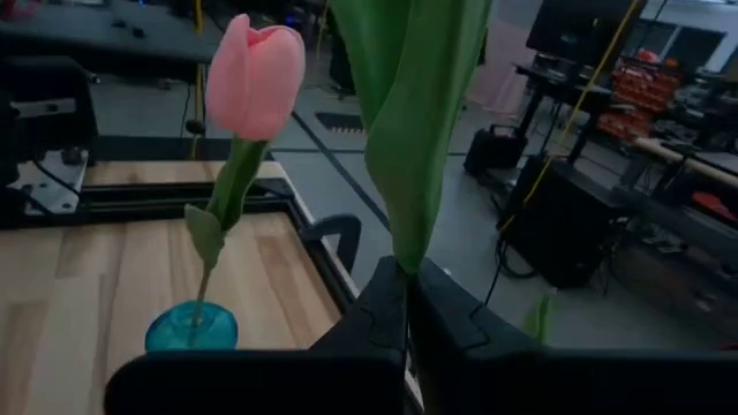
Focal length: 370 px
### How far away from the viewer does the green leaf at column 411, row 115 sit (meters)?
0.086 meters.

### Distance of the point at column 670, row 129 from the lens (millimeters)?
2212 millimeters.

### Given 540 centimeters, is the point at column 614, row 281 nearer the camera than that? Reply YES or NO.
YES.

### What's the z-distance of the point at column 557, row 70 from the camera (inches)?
98.3 inches.

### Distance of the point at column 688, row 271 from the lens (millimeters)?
2236 millimeters.

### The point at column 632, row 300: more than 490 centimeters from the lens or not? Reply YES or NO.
NO.

